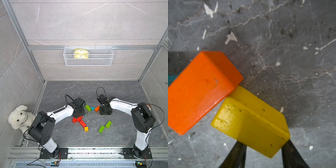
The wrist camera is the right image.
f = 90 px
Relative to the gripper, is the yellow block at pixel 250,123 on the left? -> Yes.
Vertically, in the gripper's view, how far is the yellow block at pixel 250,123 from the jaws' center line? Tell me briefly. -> Roughly 3.1 centimeters up.
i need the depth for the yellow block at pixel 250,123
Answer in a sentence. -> It's about 7.1 centimeters away.
